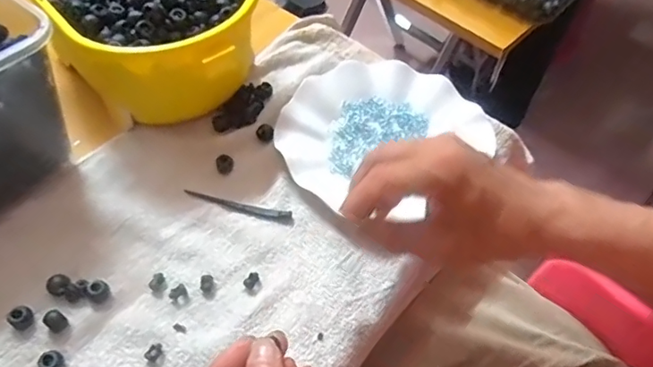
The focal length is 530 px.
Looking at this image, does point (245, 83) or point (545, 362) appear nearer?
point (545, 362)

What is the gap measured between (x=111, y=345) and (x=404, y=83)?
0.343 metres

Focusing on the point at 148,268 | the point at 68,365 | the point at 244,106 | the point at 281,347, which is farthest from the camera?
the point at 244,106

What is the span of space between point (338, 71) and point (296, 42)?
78 millimetres

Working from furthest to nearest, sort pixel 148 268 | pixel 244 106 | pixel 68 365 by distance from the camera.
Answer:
pixel 244 106, pixel 148 268, pixel 68 365

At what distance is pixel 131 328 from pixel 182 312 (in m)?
0.036

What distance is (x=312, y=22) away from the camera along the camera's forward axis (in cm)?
57.7

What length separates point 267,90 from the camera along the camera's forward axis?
0.511 m

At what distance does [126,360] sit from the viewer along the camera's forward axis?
36.1 centimetres

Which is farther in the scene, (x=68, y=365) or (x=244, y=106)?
(x=244, y=106)

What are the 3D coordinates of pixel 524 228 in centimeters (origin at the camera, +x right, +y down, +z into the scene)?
(12.3, 2.8, 32.9)

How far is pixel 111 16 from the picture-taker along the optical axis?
440 millimetres

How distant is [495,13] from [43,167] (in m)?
0.529

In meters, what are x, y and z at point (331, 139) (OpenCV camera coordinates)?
(0.004, -0.040, 0.484)

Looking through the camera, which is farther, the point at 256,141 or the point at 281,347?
the point at 256,141

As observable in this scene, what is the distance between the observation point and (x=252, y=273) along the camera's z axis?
398 mm

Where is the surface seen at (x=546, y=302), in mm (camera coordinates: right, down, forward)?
(188, 102, 456)

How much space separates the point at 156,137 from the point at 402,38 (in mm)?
970

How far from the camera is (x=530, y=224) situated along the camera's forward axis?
12.94 inches

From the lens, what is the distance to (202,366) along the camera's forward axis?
36.2 cm

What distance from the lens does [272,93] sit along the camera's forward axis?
1.678 ft

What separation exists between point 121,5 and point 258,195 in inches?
7.67

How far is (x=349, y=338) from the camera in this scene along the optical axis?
1.241 ft
